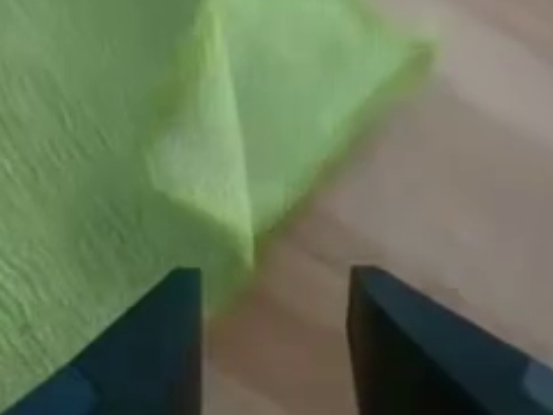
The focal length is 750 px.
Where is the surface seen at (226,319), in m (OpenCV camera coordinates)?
(-0.010, 0.021, 0.141)

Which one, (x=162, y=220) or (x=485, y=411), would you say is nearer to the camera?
(x=485, y=411)

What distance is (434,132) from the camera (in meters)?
0.149

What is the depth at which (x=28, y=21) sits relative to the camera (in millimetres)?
150

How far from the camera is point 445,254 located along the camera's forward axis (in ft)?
0.473

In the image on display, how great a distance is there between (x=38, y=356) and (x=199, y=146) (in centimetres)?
5.0

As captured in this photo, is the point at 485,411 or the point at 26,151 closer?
the point at 485,411

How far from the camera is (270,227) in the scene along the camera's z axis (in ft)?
0.473

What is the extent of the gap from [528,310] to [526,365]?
70mm

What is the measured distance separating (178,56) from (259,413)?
0.233ft

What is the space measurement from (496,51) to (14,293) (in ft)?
0.348

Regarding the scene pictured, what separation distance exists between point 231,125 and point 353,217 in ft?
0.098

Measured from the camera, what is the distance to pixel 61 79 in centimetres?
14.8

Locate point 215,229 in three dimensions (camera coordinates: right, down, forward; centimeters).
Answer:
(-1.2, 0.4, 14.4)

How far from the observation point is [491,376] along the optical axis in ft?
0.241

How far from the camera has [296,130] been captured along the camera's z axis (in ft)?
0.486

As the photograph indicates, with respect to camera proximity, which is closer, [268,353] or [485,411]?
[485,411]

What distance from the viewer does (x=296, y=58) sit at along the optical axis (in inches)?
5.94

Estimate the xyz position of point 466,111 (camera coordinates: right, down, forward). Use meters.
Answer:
(0.037, -0.019, 0.150)

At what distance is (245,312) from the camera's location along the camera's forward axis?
14.1 cm
